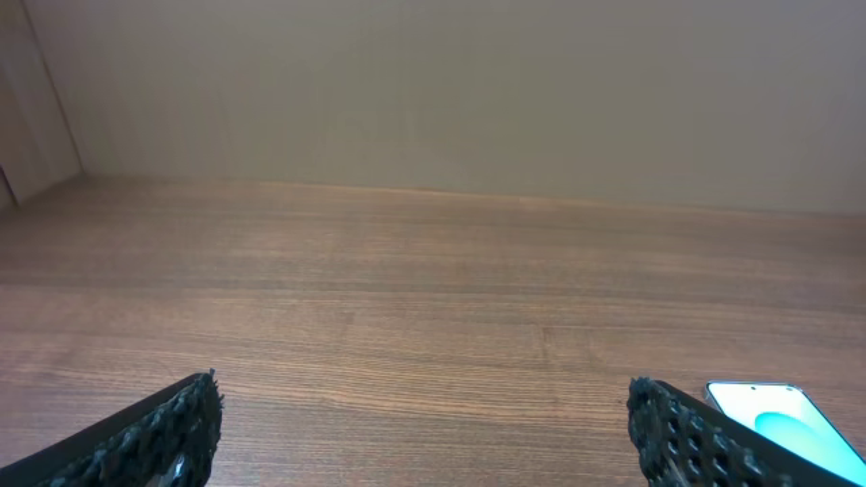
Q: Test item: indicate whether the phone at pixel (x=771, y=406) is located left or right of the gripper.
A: right
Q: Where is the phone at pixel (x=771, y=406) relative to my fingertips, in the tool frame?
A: right by 238mm / down by 164mm / forward by 153mm
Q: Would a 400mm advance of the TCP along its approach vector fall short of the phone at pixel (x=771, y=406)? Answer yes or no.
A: no
